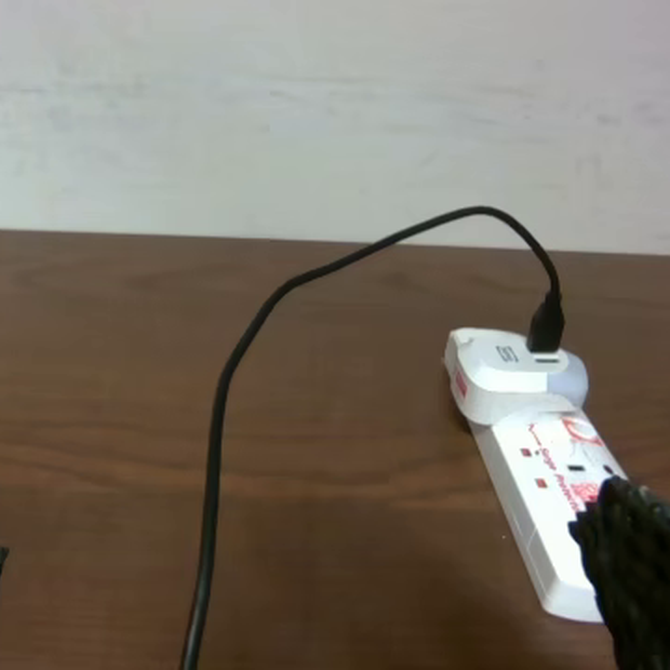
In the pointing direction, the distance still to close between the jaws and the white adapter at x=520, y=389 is 21.3 centimetres.
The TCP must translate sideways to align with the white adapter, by 13.7 centimetres right.
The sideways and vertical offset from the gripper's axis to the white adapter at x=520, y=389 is 13.7 centimetres right and 9.2 centimetres down.
